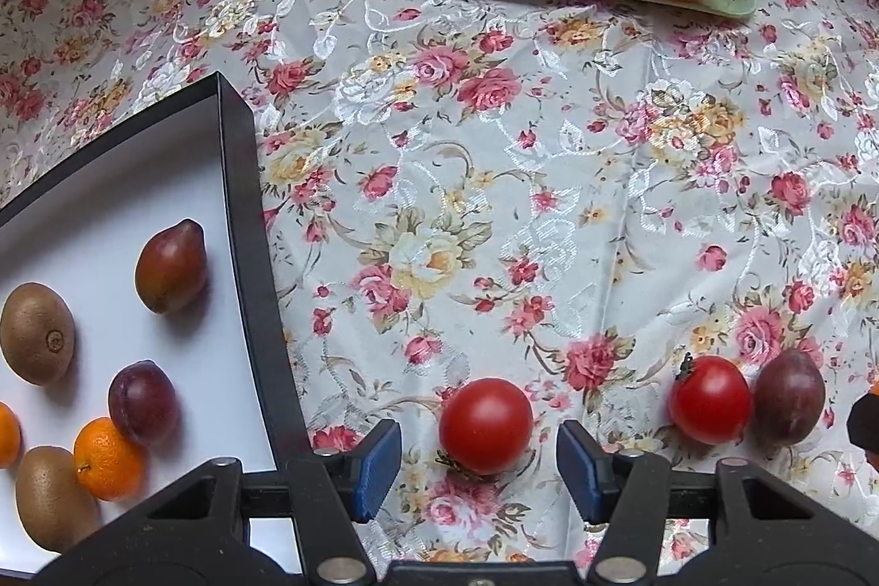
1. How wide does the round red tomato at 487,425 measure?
Around 3.3 cm across.
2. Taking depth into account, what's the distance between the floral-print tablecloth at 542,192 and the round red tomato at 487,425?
Roughly 10.1 cm.
